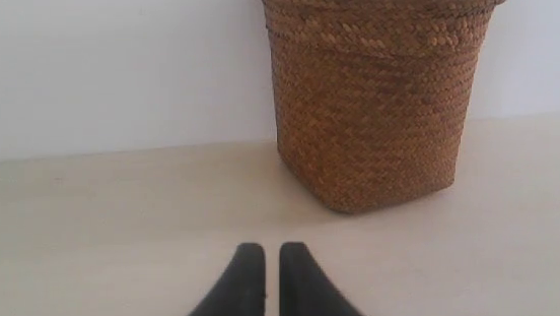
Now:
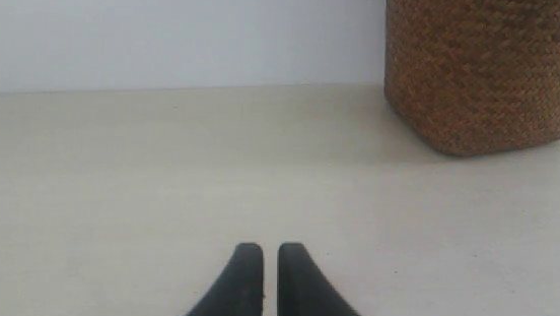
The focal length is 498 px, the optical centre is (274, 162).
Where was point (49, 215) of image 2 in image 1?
out of view
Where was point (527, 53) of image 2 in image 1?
[401, 116]
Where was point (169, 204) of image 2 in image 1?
[48, 295]
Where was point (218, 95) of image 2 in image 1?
[107, 161]
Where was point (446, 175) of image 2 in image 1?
[340, 234]
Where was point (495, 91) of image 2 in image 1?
[377, 152]
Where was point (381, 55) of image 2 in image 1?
[273, 113]
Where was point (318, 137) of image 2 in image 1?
[213, 202]
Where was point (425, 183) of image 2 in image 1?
[320, 244]
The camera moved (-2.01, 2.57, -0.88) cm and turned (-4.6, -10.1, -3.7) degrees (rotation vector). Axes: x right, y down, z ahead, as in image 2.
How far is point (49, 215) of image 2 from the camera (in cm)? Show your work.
In image 1: out of view, so can't triangulate
Estimated depth ≈ 44.4 cm
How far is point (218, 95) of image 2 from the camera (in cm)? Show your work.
In image 1: (107, 161)
Lens distortion: small
Without the rotation = (107, 161) rotated by (4.6, 10.1, 3.7) degrees = (201, 114)
Parallax in y = 114 - 95 = 19 px
Pixels from centre = 114 - 162 = -48 px
Depth = (focal length × move down - pixels from centre × move ahead) / parallax = (498 × 2.57 - (-48) × (-0.88)) / 19 = (1279.86 - 42.24) / 19 = 1237.62 / 19 = 65.1 cm
